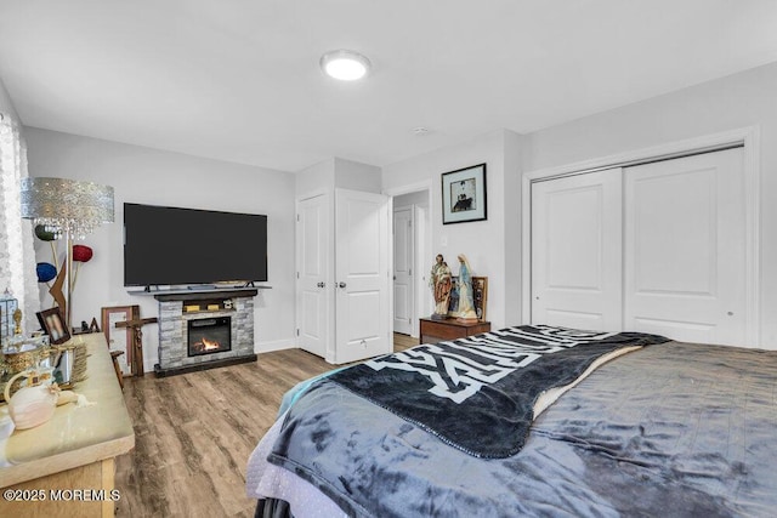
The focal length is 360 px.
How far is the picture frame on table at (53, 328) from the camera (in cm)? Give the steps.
Opposite edges: (48, 308), (61, 344)
Physical size ≈ 22.3 cm
Size in pixels = √((61 − 48)² + (344 − 308)²) = 38 px
Depth = focal length × physical size ÷ size in pixels = 360 × 22.3 ÷ 38 = 211.3 cm
